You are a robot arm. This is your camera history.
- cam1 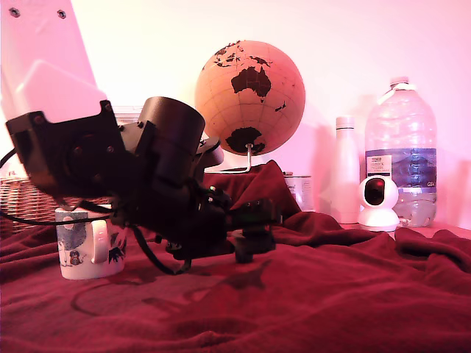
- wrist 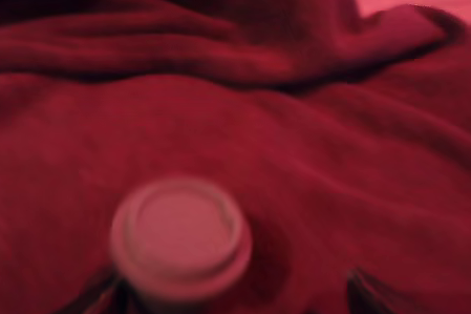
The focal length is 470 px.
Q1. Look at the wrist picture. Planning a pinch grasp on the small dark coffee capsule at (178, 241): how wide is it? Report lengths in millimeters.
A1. 35

